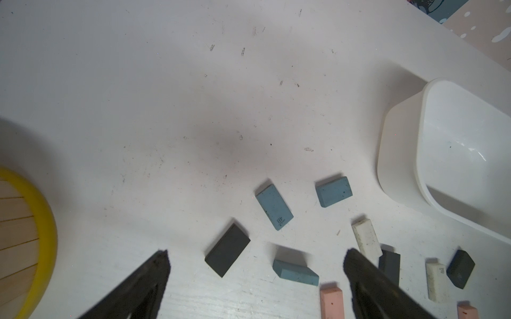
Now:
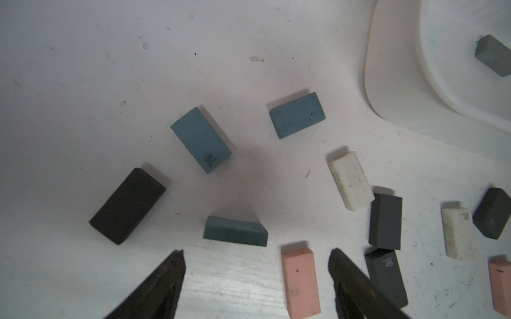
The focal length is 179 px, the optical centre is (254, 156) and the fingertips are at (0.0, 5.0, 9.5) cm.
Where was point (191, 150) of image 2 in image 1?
[269, 213]
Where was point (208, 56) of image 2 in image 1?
[279, 146]
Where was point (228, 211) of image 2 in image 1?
[286, 256]
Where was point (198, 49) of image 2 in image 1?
[273, 141]
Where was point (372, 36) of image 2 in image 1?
[383, 139]
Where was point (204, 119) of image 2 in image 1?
[278, 192]
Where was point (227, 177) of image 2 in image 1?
[287, 232]
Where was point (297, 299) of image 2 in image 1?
out of view
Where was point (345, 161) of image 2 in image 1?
[364, 226]
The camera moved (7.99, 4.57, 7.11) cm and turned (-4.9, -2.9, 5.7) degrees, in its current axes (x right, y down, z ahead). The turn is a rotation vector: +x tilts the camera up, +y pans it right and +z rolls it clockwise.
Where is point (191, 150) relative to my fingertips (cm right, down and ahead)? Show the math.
Match in image 1: (269, 213)
Lens distortion: small
Without the rotation = (269, 213) rotated by (4.9, 2.9, -5.7) degrees = (282, 195)
Shift in x = 282 − 191 = 91 px
Pixels from centre = 282 − 254 = 28 px
Depth = (focal length × move right − pixels from centre × move ahead) ÷ shift = (179 × 7.99 − 28 × 7.11) ÷ 91 = (1430.21 − 199.08) ÷ 91 = 1231.13 ÷ 91 = 13.5 cm
Right of the camera = (x − centre x) × depth ÷ focal length = (191 − 254) × 13.5 ÷ 179 = -4.8 cm
Down from the camera = (y − centre y) × depth ÷ focal length = (150 − 156) × 13.5 ÷ 179 = -0.5 cm
From the fingertips = (right, down, depth) − fingertips = (-4.8, -0.5, 13.5) − (0.0, 5.0, 9.5) = (-4.8, -5.5, 4.0) cm
Would the fingertips close on that exact spot? no
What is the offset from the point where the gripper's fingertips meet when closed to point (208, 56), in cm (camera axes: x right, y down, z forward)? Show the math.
Match in image 1: (279, 146)
Lens distortion: small
Without the rotation = (279, 146) rotated by (4.9, 2.9, -5.7) degrees = (287, 127)
Shift in x = 287 − 208 = 79 px
Pixels from centre = 287 − 254 = 33 px
Depth = (focal length × move right − pixels from centre × move ahead) ÷ shift = (179 × 7.99 − 33 × 7.11) ÷ 79 = (1430.21 − 234.63) ÷ 79 = 1195.58 ÷ 79 = 15.1 cm
Right of the camera ≈ -3.9 cm
Down from the camera ≈ -7.8 cm
From the fingertips = (right, down, depth) − fingertips = (-3.9, -7.8, 15.1) − (0.0, 5.0, 9.5) = (-3.9, -12.8, 5.6) cm
Would the fingertips close on that exact spot? no
